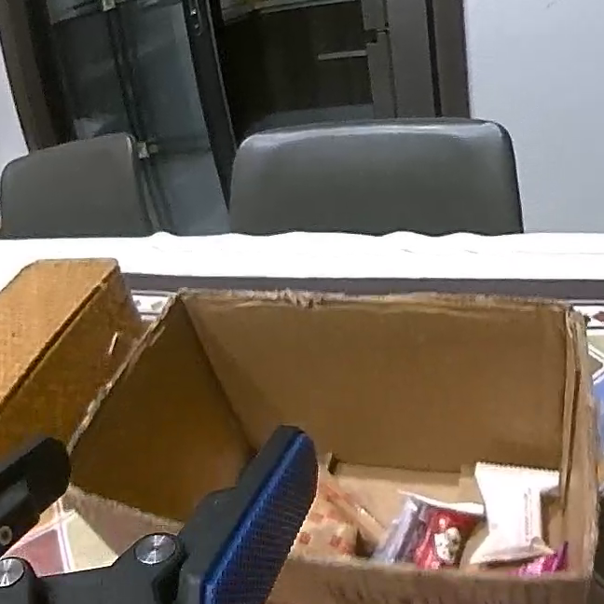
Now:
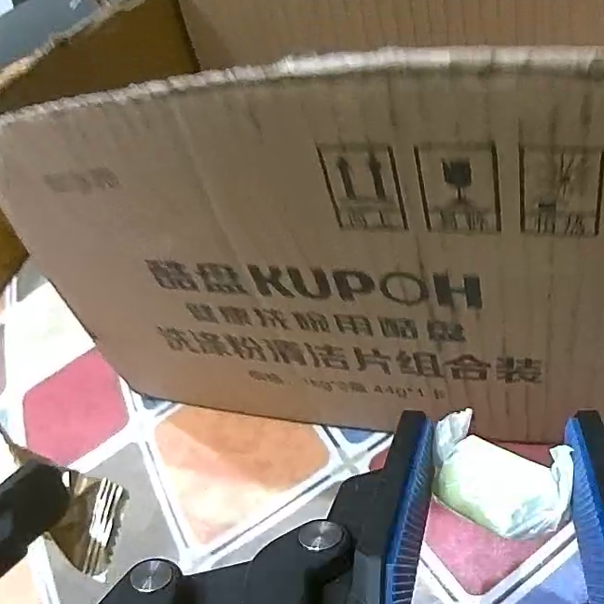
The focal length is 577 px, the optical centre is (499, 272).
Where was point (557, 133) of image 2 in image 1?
[459, 597]
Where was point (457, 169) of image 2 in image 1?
[405, 600]
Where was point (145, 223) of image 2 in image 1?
hidden
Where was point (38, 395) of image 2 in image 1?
hidden
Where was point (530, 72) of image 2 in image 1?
[439, 580]
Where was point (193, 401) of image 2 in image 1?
out of view
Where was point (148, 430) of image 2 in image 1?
out of view
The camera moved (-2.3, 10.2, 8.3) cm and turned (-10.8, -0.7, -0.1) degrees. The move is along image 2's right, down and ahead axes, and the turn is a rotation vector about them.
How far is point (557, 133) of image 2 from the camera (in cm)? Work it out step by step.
In image 1: (459, 597)
Lens distortion: too large to triangulate
Depth by eye ≈ 10.7 cm
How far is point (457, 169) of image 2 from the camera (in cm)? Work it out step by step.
In image 1: (405, 600)
Lens distortion: too large to triangulate
Depth by eye ≈ 11.5 cm
